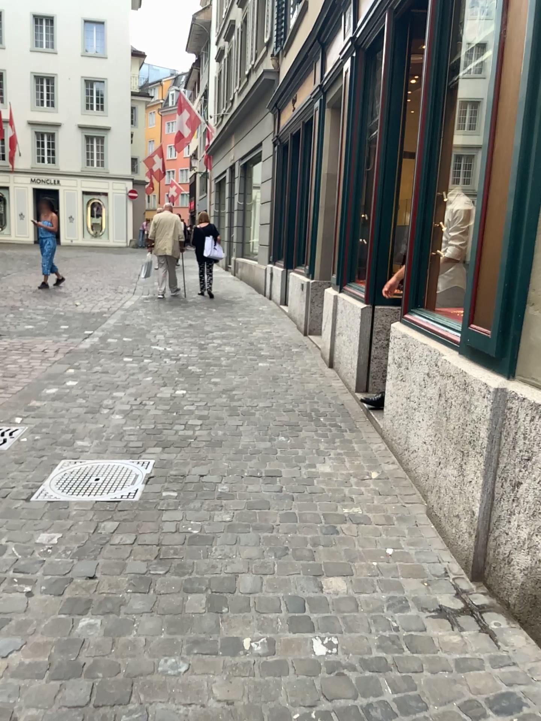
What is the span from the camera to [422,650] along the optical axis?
6.28ft

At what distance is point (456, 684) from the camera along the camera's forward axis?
1771 millimetres

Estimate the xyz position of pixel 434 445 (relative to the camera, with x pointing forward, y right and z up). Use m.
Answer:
(2.75, 0.75, -0.42)

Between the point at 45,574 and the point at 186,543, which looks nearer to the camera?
the point at 45,574

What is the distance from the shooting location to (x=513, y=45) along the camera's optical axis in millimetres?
2115

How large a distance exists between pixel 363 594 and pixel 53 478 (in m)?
1.70

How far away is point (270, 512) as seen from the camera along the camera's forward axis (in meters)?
2.80

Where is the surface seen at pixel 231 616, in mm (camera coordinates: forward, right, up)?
(2051, -130, -898)

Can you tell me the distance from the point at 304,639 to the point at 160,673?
463 millimetres

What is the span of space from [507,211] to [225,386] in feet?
10.2

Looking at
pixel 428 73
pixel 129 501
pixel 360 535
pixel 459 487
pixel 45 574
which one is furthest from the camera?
pixel 428 73

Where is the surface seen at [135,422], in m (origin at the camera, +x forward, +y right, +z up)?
(4.01, -0.89, -0.46)

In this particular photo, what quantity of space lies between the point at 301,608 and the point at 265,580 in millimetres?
210

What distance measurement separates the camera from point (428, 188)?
3.38 metres

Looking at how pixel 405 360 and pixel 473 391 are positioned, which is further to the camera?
pixel 405 360

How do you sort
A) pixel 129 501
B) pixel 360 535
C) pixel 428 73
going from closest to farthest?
pixel 360 535 < pixel 129 501 < pixel 428 73

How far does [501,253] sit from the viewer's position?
2.24 m

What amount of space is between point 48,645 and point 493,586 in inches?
60.4

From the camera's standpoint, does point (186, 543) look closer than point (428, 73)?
Yes

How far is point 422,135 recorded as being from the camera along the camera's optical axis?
11.1 feet

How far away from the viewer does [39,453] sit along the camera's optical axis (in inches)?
135

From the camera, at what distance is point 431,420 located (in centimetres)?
281

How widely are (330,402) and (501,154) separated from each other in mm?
2669
